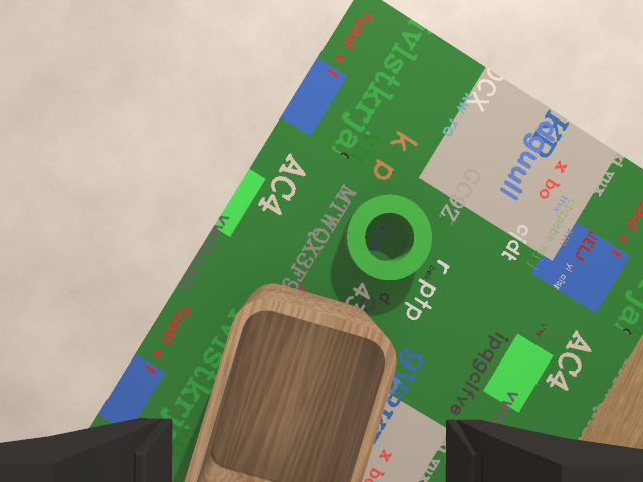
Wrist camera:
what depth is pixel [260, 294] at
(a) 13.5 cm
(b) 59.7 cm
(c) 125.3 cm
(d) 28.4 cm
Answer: (d)
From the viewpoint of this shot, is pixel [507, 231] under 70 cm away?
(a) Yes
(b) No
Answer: (a)
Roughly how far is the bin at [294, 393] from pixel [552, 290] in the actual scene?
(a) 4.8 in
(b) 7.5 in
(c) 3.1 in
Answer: (b)
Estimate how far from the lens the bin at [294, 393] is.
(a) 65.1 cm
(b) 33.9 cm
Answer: (b)
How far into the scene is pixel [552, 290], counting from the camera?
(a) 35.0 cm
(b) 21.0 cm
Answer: (a)
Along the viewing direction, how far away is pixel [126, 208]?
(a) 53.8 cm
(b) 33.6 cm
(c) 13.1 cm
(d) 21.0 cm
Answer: (b)
